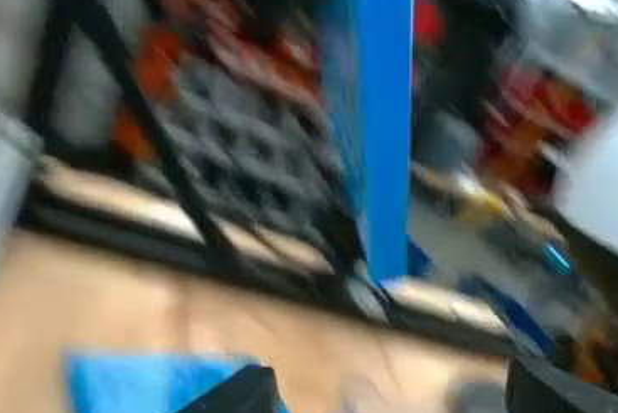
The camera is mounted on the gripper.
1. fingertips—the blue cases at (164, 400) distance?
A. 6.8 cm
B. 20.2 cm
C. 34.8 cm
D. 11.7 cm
C
